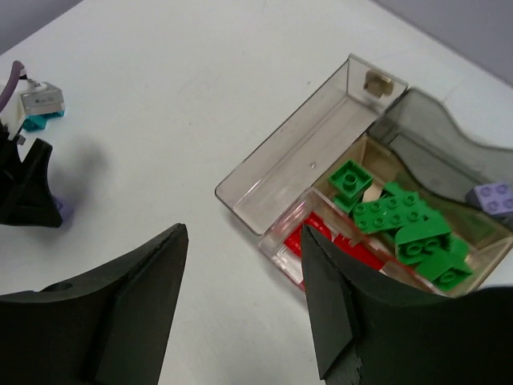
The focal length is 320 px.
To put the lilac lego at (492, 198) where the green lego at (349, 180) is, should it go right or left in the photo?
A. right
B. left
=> B.
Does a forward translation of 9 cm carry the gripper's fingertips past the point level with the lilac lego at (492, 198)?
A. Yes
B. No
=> B.
